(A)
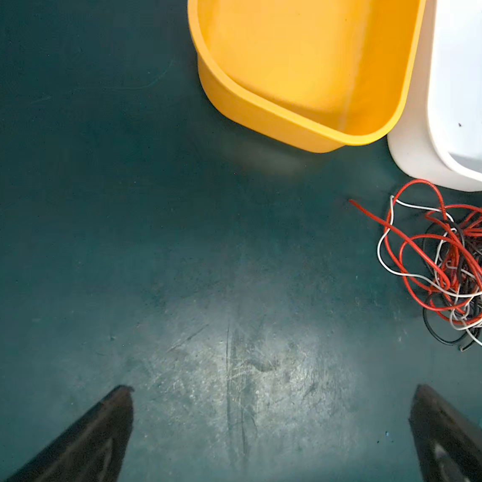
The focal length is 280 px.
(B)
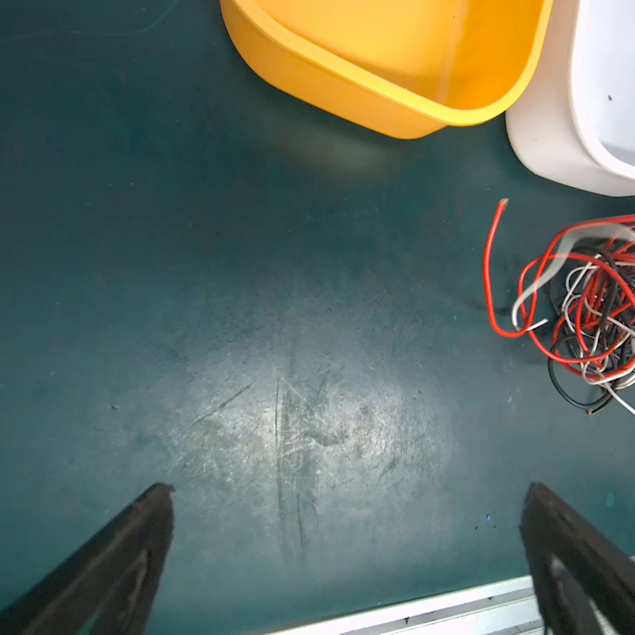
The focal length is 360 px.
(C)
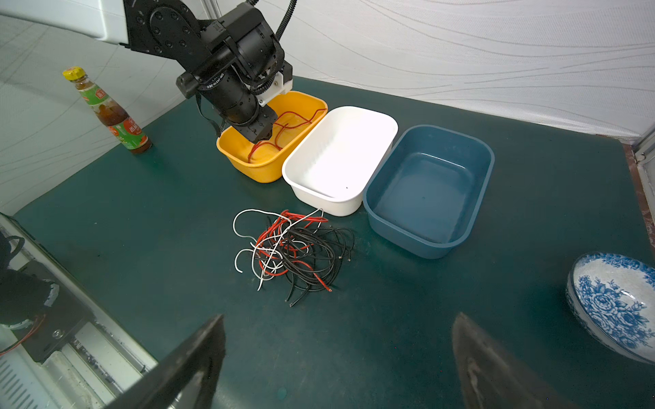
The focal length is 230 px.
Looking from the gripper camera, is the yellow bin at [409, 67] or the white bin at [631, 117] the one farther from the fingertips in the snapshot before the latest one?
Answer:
the white bin
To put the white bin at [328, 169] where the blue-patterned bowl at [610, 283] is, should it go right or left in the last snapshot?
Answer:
right
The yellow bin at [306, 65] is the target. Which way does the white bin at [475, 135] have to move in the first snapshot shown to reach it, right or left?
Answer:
left
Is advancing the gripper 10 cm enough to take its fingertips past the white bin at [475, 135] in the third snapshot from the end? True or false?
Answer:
false
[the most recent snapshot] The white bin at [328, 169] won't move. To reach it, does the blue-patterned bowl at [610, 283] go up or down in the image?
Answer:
up
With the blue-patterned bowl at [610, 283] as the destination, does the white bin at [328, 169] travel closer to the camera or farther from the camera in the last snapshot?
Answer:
closer
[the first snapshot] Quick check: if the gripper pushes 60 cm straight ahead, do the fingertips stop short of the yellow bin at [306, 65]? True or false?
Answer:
false
